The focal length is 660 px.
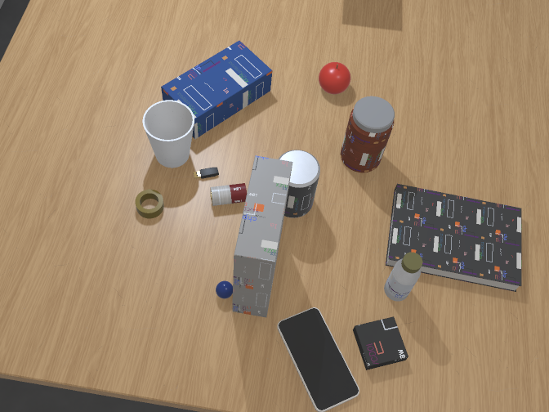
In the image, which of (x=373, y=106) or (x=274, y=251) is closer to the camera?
(x=274, y=251)

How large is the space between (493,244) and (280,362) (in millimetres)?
422

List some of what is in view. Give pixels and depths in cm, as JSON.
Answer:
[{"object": "cup", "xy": [169, 127], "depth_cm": 120.2}, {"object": "jar", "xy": [367, 134], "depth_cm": 112.3}, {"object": "phone", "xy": [318, 360], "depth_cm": 103.6}, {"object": "ball", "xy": [224, 289], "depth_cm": 106.3}]

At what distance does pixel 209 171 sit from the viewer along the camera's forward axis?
1.195 m

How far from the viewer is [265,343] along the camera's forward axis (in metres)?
1.052

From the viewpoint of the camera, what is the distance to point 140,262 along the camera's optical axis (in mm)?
1107

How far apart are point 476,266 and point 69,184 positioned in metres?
0.719

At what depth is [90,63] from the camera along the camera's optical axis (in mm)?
1314

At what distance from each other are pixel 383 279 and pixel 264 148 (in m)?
0.330

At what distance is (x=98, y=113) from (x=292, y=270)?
1.570 ft

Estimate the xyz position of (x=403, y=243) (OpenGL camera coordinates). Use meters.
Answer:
(0.220, -0.063, -1.130)

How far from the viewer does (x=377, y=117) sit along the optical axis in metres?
1.119

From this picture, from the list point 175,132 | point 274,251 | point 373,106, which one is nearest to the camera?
point 274,251

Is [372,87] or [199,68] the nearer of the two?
[199,68]

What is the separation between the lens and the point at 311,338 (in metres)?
1.052

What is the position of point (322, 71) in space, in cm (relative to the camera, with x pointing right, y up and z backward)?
(9.2, 26.0, -128.3)

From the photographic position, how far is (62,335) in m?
1.037

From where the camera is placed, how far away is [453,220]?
1.159 meters
